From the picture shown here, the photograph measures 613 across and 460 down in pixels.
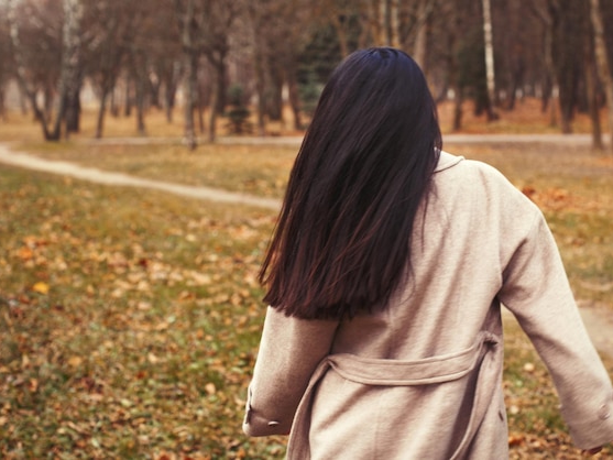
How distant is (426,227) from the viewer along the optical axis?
1989mm

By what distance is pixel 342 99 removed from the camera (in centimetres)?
198

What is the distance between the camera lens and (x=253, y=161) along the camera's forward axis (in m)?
23.5

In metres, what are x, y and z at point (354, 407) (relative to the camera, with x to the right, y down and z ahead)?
(0.12, 0.45, 2.08)

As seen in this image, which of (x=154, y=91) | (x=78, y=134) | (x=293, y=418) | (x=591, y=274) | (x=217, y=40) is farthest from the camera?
(x=154, y=91)

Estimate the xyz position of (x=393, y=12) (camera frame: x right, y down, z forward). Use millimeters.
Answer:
(1873, -4682, 17768)

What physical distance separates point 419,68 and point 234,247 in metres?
8.77

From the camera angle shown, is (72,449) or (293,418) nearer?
(293,418)

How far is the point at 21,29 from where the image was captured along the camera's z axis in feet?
186

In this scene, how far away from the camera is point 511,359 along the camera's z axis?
6497 millimetres

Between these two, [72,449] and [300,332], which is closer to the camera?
[300,332]

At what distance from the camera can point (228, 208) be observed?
14.5 m

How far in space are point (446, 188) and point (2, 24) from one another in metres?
59.3

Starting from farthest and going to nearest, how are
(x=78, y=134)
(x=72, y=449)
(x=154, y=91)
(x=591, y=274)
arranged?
1. (x=154, y=91)
2. (x=78, y=134)
3. (x=591, y=274)
4. (x=72, y=449)

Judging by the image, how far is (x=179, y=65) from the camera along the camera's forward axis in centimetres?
5737

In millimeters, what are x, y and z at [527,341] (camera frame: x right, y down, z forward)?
(1894, 956, 7044)

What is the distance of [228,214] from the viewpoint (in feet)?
45.4

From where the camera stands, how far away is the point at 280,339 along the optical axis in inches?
84.5

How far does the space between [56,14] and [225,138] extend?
25.8m

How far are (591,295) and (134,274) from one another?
4.81 metres

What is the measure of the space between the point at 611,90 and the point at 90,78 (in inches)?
2155

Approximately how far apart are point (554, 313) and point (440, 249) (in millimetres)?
336

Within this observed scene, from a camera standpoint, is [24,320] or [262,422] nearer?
[262,422]
